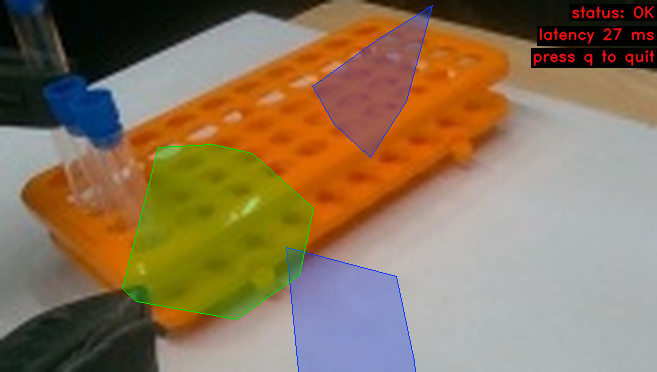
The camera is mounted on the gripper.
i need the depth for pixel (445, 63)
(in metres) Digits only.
0.449

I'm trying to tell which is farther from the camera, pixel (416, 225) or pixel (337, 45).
pixel (337, 45)

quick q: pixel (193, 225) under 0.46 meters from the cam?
Yes.

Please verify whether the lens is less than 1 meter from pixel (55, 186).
Yes.

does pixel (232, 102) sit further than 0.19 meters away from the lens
Yes.

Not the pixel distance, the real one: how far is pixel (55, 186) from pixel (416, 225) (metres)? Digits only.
0.178

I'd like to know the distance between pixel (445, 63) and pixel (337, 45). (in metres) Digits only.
0.084

